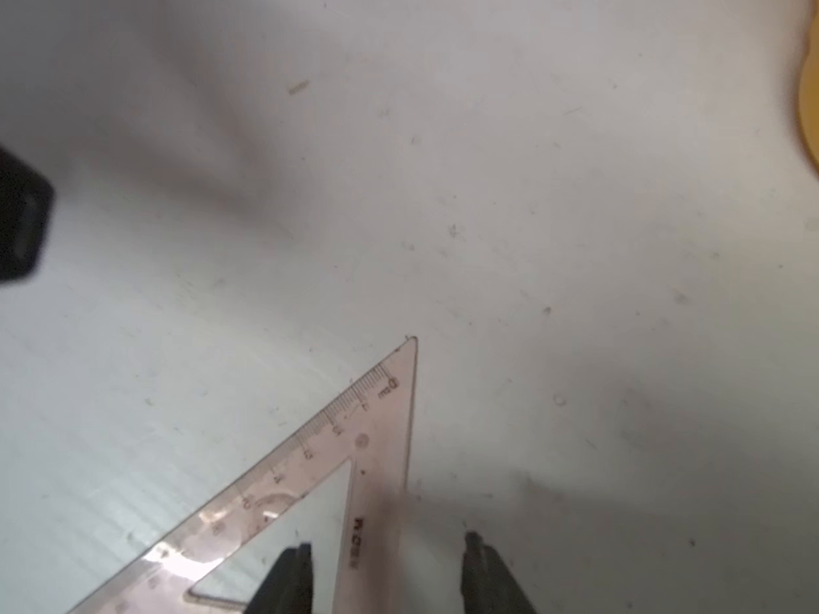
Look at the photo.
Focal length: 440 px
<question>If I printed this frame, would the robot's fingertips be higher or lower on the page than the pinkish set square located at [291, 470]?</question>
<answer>lower</answer>
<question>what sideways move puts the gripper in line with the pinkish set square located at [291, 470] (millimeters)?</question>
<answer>left 25 millimeters</answer>
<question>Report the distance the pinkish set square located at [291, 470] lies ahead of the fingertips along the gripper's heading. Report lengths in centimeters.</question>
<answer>2.6 centimeters</answer>
